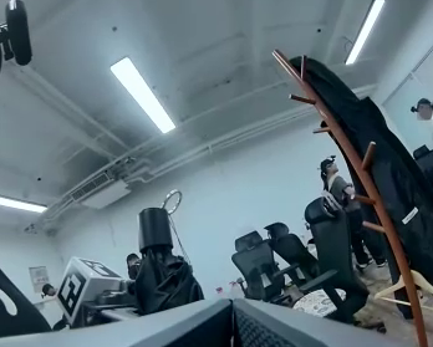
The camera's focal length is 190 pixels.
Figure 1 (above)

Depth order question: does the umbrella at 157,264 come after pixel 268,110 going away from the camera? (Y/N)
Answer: N
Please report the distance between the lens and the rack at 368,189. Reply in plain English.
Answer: Around 0.49 metres.
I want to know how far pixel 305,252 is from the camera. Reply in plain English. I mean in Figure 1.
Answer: Close to 1.64 metres.
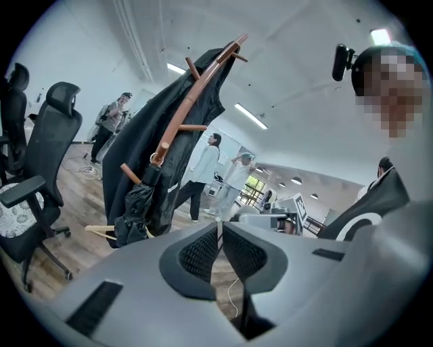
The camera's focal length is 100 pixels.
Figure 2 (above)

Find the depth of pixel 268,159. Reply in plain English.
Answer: Somewhere near 4.22 metres.
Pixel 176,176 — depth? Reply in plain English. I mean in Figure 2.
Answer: Depth: 0.36 metres.
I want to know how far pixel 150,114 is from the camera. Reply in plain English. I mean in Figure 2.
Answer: It's roughly 0.28 metres from the lens.
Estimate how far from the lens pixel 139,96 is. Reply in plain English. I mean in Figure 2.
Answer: Depth: 2.67 metres.
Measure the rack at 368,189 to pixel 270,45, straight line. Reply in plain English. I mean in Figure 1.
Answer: It comes to 3.53 metres.
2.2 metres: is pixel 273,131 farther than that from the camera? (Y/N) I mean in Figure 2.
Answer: Y
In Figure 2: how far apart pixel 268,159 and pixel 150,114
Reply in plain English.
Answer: Looks like 4.68 metres.
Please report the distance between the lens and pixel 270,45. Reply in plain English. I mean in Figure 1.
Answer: 3.08 metres from the camera.
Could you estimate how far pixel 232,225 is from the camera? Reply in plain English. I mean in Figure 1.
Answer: The camera is 3.34 metres from pixel 232,225.
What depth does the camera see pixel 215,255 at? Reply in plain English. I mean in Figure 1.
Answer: About 3.20 metres from the camera.
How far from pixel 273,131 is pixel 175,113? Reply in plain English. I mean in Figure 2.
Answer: It comes to 4.65 metres.
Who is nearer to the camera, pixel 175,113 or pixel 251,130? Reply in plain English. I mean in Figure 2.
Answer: Going with pixel 175,113.
